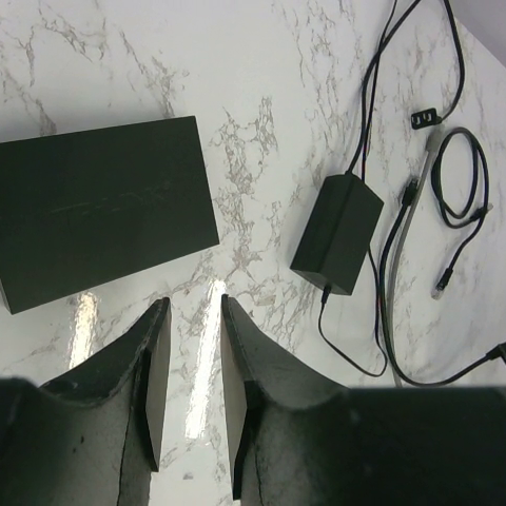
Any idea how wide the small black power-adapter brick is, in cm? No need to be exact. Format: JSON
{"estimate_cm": 6}

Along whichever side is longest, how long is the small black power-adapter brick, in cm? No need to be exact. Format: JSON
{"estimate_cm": 11}

